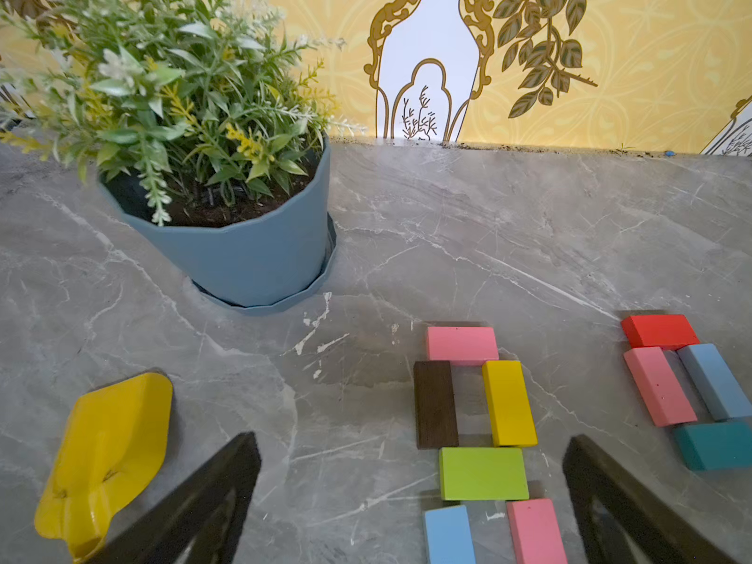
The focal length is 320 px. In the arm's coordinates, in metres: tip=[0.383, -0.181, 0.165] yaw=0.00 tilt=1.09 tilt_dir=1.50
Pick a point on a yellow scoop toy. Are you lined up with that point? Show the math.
Yellow scoop toy: pixel (108, 454)
Going straight down, the gripper lands at: (378, 486)
Error right in the image ≈ -0.168 m
Error up in the image ≈ 0.014 m
Image right, in the arm's axes = (cos(yaw), sin(yaw)) = (cos(0.00), sin(0.00)) = (1.000, 0.000)
Image up, in the arm's axes = (-sin(yaw), cos(yaw)) = (0.000, 1.000)
Move = error right × image right + error up × image up = -0.168 × (1.000, 0.000) + 0.014 × (0.000, 1.000) = (-0.168, 0.014) m
Goal = tip + move = (0.383, -0.181) + (-0.168, 0.014) = (0.215, -0.167) m
Distance to move = √((-0.168)² + 0.014²) = 0.169 m
Lined up (within 0.02 m)? 0.169 ≥ 0.02, so no
